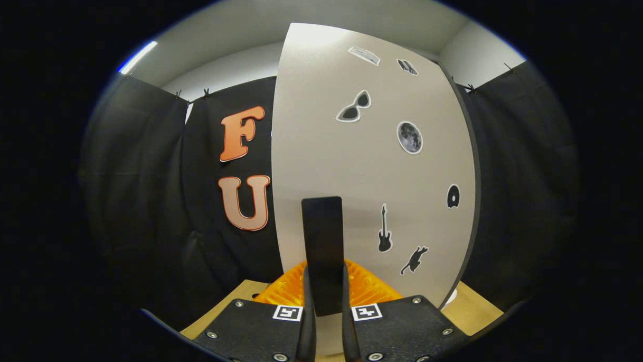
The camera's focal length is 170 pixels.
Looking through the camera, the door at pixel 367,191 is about 18cm away.
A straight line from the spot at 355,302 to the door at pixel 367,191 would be 13cm long.
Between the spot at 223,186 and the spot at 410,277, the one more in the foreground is the spot at 410,277.
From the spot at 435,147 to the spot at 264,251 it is 87cm.
